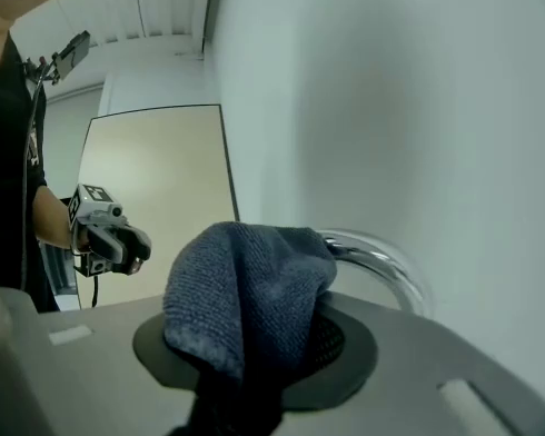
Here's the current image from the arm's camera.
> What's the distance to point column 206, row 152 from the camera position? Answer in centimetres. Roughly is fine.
89
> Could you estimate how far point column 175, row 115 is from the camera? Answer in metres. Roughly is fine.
0.85
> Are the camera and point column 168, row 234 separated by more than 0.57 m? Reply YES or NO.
YES
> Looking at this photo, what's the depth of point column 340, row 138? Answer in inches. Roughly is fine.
9
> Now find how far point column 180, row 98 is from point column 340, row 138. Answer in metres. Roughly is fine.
1.61
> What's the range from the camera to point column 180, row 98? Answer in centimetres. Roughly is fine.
115
